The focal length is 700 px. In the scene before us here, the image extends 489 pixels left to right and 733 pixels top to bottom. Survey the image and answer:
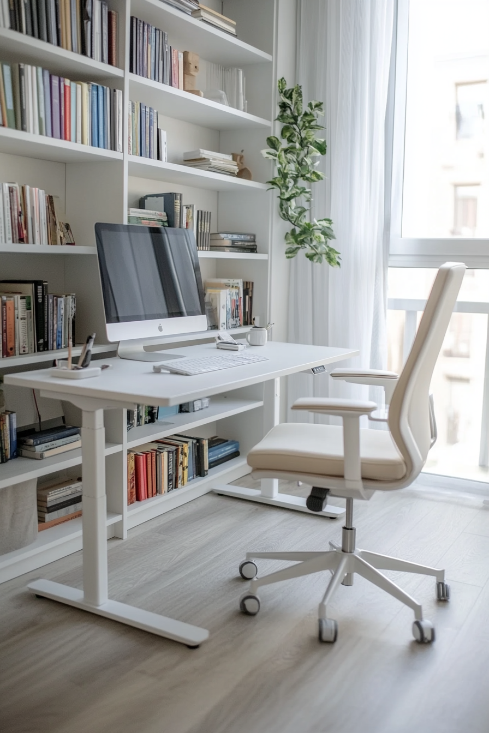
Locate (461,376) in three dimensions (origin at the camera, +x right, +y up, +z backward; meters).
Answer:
(1.10, -0.05, -3.53)

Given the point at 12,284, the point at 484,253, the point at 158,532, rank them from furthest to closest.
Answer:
the point at 484,253 > the point at 158,532 > the point at 12,284

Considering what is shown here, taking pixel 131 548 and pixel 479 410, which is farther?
pixel 479 410

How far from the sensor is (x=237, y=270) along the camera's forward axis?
141 inches

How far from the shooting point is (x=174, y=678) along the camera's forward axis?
5.88 feet

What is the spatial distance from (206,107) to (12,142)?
3.55ft

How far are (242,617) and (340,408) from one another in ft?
2.49

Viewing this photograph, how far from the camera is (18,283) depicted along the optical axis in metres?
2.37

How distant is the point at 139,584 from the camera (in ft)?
7.59

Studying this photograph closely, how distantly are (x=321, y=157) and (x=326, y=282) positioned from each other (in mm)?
633

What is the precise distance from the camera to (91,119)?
97.0 inches

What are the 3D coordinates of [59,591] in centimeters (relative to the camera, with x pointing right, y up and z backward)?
(-58, -71, -220)

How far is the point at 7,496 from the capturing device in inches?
90.0

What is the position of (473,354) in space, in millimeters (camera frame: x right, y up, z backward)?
(1143, 58, -3475)

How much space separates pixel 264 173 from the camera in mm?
3457

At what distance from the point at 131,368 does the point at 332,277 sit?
62.5 inches

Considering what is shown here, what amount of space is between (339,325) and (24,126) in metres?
1.86

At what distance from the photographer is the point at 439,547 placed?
2689mm

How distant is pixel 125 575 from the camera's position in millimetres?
2389

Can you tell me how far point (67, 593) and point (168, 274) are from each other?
3.89 feet

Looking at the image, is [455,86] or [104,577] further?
[455,86]

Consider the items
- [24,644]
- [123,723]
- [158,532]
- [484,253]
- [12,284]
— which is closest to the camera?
[123,723]

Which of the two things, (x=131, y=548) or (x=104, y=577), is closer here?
(x=104, y=577)
